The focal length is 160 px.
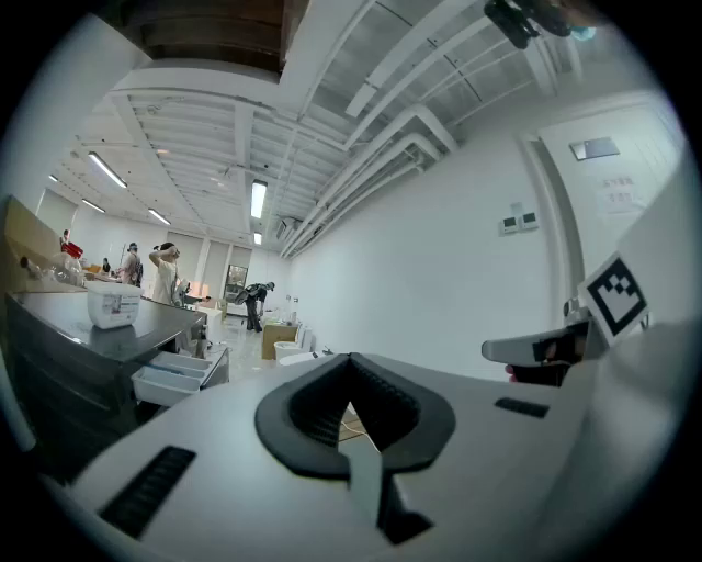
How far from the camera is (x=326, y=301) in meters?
2.516

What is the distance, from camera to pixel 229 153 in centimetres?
157.3

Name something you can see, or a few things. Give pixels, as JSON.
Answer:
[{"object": "open drawer", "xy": [176, 378]}]

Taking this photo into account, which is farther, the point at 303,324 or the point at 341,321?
the point at 303,324

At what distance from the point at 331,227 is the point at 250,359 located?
270.1 centimetres

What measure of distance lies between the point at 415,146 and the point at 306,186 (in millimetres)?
1677

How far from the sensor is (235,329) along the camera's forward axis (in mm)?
3499

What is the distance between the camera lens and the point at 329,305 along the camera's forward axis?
2.387 metres

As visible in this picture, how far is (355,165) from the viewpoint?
4.558 ft

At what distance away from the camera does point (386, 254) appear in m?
1.566

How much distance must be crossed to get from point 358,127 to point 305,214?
2.395 m

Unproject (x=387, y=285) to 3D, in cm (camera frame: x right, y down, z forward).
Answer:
(34.9, 9.5, 146.1)

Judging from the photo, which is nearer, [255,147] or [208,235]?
[255,147]

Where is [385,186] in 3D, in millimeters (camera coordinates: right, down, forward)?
(437, -1063, 1808)

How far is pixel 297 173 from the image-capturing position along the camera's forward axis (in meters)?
2.023

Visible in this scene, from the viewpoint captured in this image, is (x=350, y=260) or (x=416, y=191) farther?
(x=350, y=260)

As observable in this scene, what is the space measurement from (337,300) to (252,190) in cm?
190.1

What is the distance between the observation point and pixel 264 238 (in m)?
4.157
